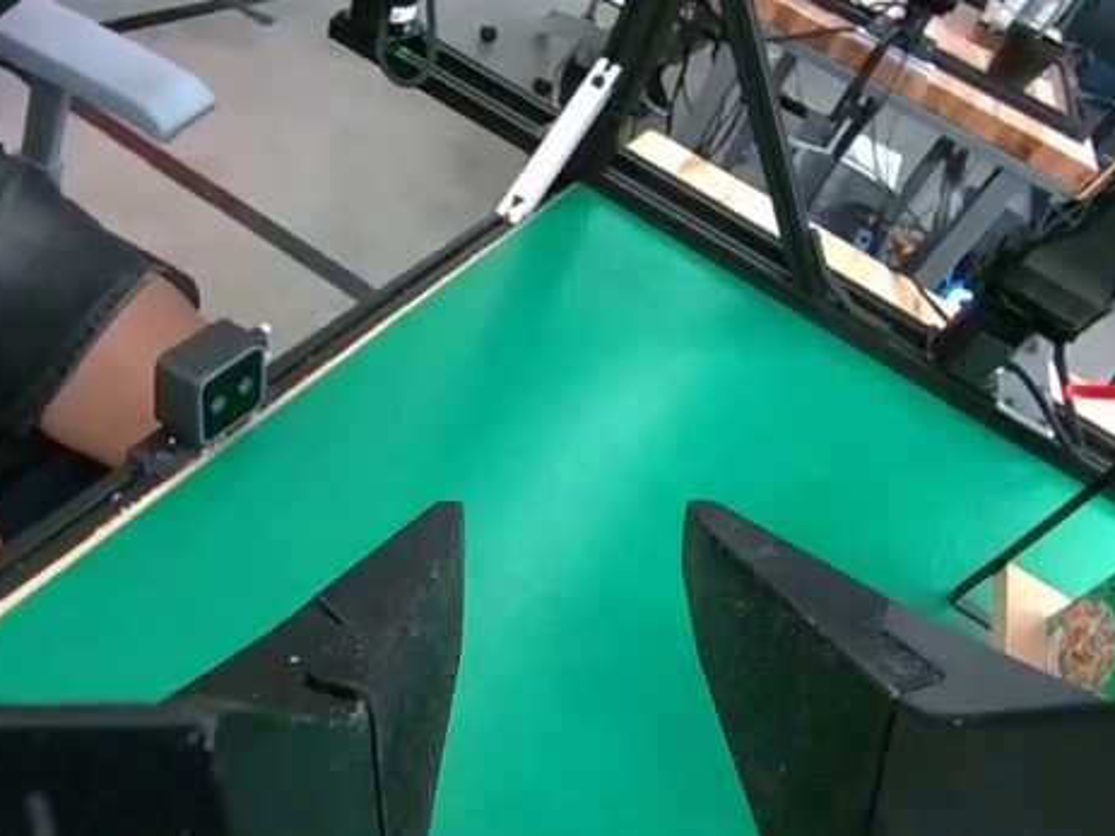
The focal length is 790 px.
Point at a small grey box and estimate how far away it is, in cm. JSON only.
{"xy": [210, 384], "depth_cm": 35.8}
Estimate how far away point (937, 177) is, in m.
2.877
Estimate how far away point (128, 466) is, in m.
0.364
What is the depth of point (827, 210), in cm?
287.6
